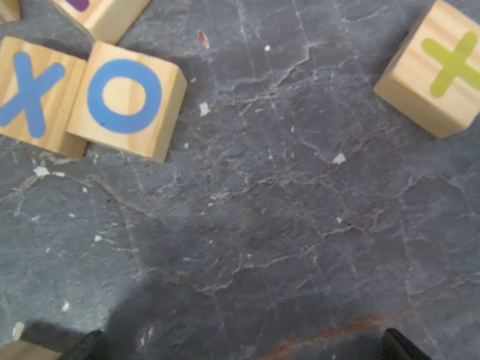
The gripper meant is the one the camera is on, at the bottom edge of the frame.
How far do the arm's fingertips sit from the cube at pixel column 24, row 111, in inches? A rough figure will do. Just the number. 4
